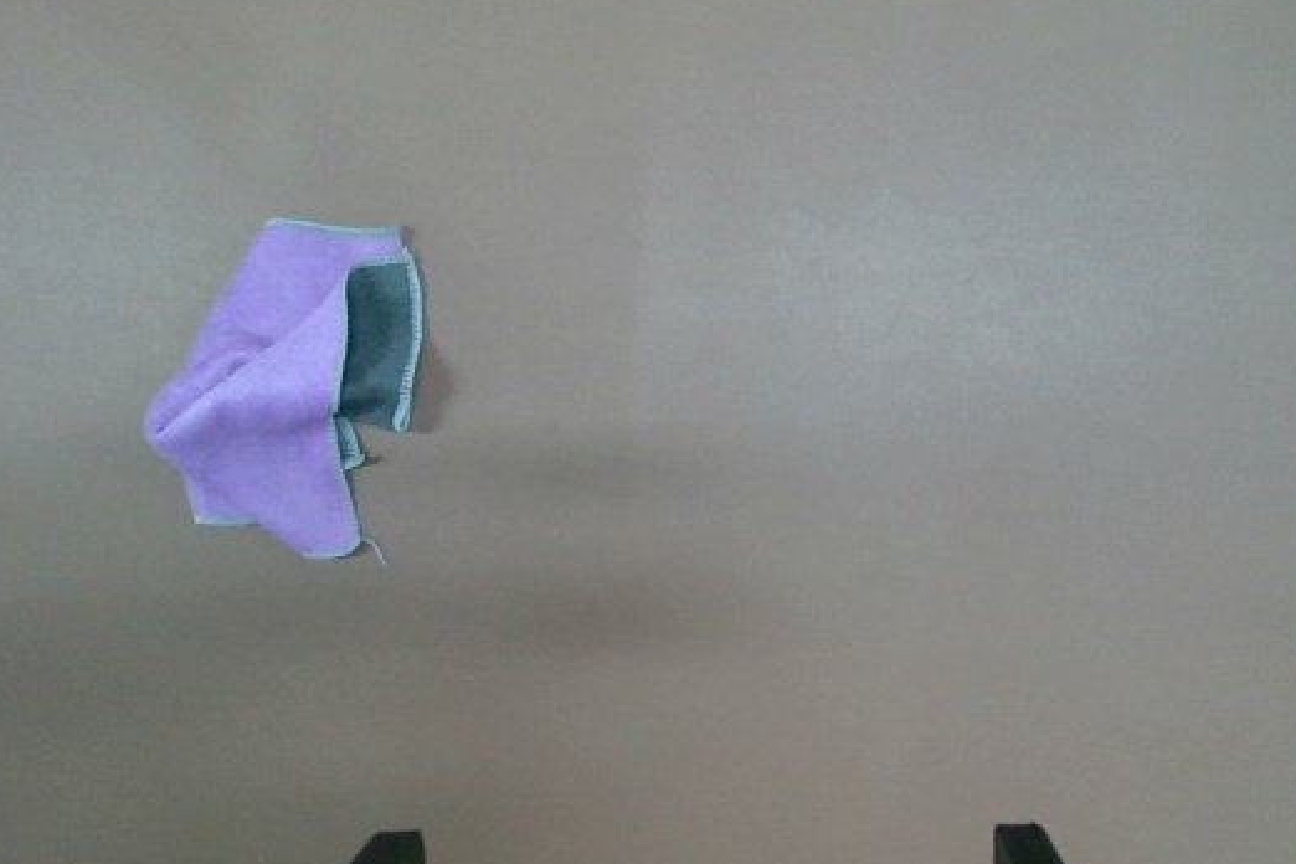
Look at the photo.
[request] Would you say the towel near <306, 348> is wider than 11 inches?
a. Yes
b. No
[reply] b
[request] Along whichever side is longest, how long is the towel near <306, 348>?
a. 16 inches
b. 34 inches
c. 8 inches
d. 4 inches
[reply] c
